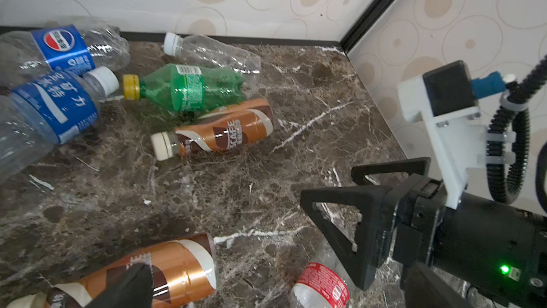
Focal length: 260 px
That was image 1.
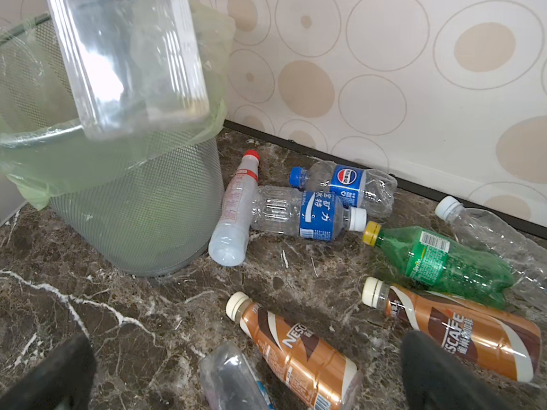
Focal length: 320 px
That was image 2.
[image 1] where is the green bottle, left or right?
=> Left
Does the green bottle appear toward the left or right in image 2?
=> Right
